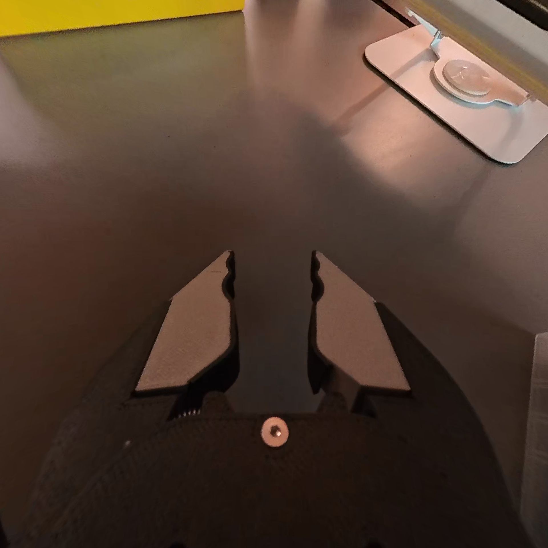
Q: If I'm looking through this camera, how far away is point (204, 351), in millimetres? Leave out the unit.
A: 72
Q: Based on this photo, what's the distance between point (486, 258) and point (362, 321), in millimetres? Leave out the unit.
A: 196
Q: Is it point (35, 486) or point (362, 321) that's closer to the camera?
A: point (362, 321)
Q: Any idea how far point (35, 486) is from point (386, 494), in millimetres? Leave out the unit.
A: 162
Q: How far is point (487, 181) from where the picture was taken, in millimetres? Leave out the unit.
A: 237
